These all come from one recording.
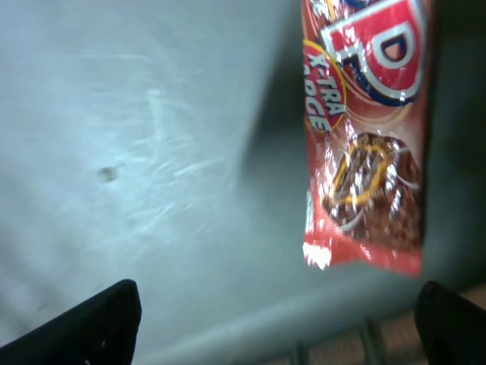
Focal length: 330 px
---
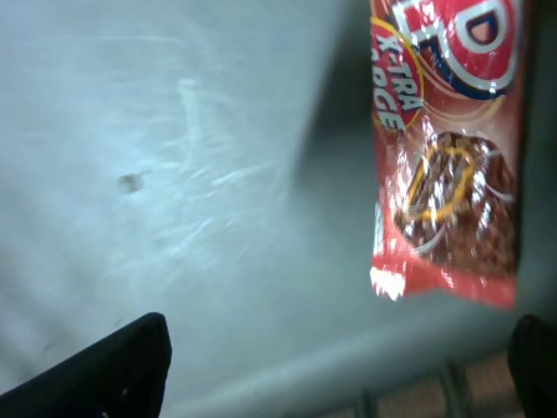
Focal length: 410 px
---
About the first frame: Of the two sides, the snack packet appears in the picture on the right.
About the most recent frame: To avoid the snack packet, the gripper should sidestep left.
